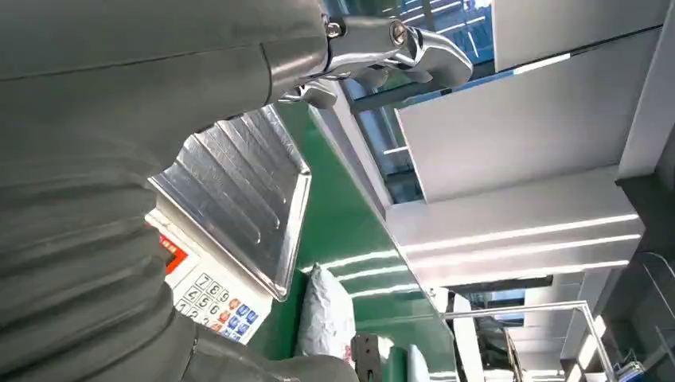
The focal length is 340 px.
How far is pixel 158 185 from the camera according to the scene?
0.266 m

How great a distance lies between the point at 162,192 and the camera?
10.57 inches

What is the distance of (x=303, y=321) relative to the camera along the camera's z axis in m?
0.470
